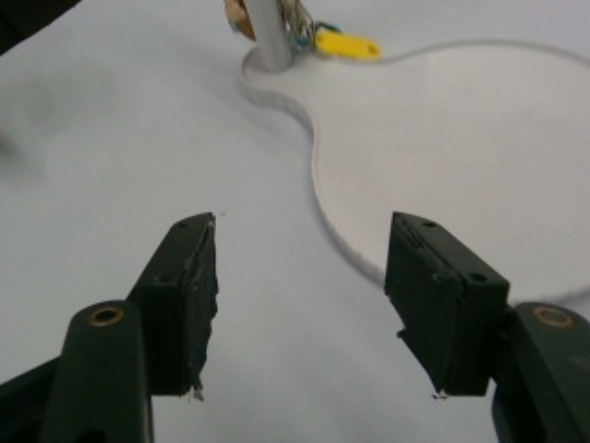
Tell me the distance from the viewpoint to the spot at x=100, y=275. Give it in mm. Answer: Its depth is about 243 millimetres.
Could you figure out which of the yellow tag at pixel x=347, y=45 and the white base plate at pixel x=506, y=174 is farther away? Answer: The yellow tag sits farther back.
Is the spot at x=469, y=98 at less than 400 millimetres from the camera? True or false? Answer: true
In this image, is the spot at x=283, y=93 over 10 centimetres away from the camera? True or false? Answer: true
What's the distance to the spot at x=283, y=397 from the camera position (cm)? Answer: It's about 18.8 centimetres away.
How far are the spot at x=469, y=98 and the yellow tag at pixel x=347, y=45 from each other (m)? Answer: approx 0.090 metres
